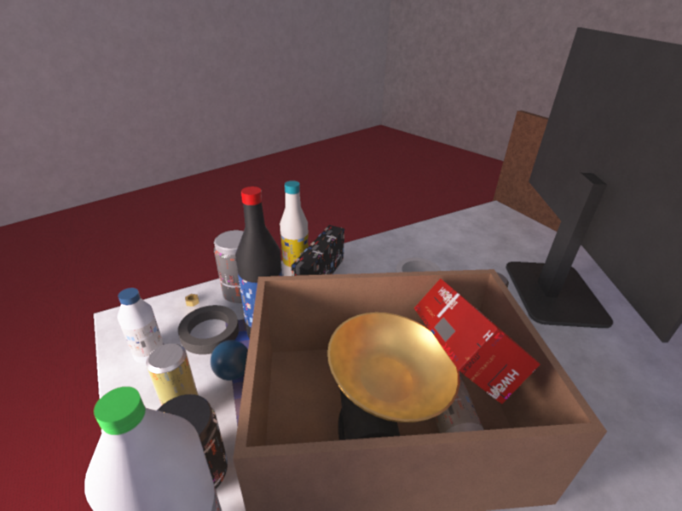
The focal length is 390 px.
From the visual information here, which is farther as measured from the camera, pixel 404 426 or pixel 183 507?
pixel 404 426

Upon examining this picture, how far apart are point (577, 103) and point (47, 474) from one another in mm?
1890

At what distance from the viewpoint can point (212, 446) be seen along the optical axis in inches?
19.06

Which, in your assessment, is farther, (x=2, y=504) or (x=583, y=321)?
(x=2, y=504)

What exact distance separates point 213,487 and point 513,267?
32.27 inches

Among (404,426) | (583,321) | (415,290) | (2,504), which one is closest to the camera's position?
(404,426)

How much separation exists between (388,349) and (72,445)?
1.410 metres

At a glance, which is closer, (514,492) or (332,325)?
(514,492)

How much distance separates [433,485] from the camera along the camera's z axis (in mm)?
461

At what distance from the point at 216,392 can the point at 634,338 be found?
80.9cm

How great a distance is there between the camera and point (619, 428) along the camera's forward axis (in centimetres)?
61.8

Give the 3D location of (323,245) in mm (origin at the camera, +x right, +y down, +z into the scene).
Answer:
(-39, -22, 867)

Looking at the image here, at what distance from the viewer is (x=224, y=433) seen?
59.4 cm

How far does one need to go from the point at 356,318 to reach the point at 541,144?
733mm

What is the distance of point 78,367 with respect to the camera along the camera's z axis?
1.680 m

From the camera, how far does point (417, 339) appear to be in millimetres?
598

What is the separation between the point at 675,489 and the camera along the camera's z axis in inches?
21.41

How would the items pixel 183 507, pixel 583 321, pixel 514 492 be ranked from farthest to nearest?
pixel 583 321 → pixel 514 492 → pixel 183 507

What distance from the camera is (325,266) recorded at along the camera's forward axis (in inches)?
34.38

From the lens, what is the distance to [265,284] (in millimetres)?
634

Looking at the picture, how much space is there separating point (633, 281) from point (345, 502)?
1.841 feet

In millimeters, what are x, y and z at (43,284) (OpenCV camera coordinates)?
(-1618, 160, 2131)

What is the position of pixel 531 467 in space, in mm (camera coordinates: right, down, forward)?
(222, 247, 457)
